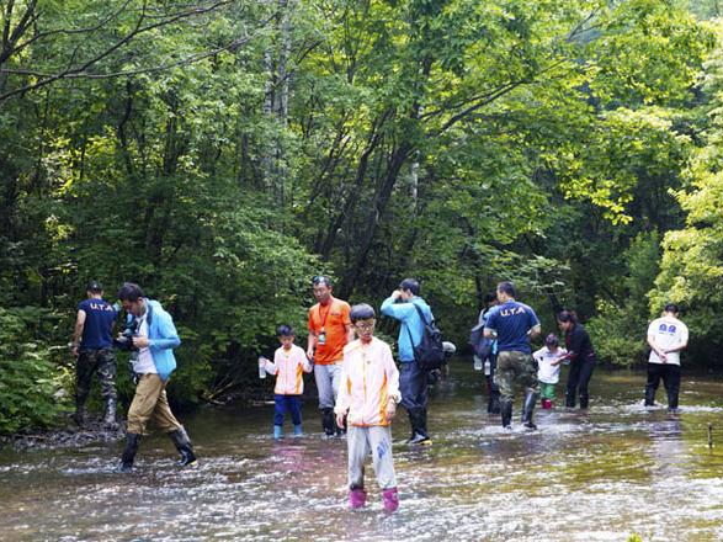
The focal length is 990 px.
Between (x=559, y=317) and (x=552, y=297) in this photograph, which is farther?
(x=552, y=297)

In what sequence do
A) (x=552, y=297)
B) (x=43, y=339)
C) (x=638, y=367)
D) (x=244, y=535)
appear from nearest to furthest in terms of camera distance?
(x=244, y=535) < (x=43, y=339) < (x=638, y=367) < (x=552, y=297)

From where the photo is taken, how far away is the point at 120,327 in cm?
1815

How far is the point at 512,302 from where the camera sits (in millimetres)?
13714

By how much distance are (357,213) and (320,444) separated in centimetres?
1359

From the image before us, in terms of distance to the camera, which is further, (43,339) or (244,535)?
(43,339)

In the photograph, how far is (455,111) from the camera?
973 inches

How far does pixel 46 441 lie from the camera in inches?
548

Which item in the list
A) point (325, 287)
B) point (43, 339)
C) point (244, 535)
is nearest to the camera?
point (244, 535)

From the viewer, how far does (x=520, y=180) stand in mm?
23874

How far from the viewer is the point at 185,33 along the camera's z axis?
52.9 feet

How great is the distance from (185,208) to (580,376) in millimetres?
7813

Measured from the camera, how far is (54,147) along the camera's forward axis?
20.3m

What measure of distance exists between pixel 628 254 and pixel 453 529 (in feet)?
121

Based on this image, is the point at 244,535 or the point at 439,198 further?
the point at 439,198

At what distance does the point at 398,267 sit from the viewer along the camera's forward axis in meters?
26.5

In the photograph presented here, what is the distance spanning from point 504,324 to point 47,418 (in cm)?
677

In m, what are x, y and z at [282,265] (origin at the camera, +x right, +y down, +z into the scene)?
(-1.44, -0.10, 18.07)

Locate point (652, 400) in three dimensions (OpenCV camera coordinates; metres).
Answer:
(5.15, 2.30, 17.68)

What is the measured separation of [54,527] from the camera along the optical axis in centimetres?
796

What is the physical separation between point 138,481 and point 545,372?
9.40m

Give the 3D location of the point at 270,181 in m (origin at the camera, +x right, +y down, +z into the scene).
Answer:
(-1.91, -1.87, 20.82)

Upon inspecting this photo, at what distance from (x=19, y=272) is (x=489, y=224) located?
38.4ft
